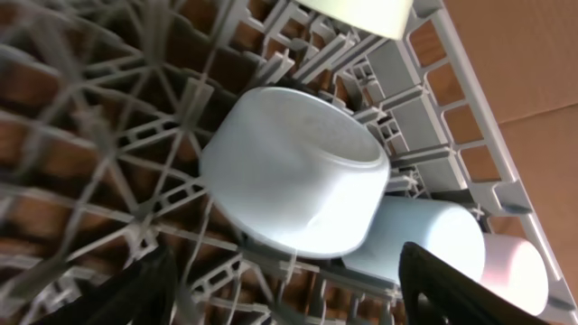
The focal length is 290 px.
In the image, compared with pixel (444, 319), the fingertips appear higher.
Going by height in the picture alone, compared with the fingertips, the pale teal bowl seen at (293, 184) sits higher.
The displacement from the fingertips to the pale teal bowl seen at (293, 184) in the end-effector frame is 0.00 m right, 0.00 m up and 0.06 m forward.
